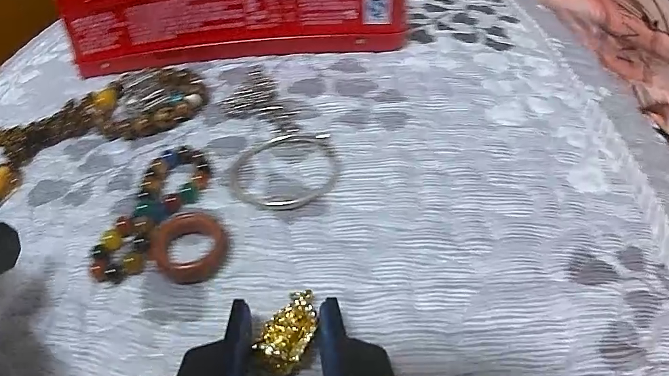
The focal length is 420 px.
Relative to the camera, the gold pendant at x=287, y=344 sits at a depth of 11.8cm.
Side to side, the width of the gold pendant at x=287, y=344 is about 1.4cm.
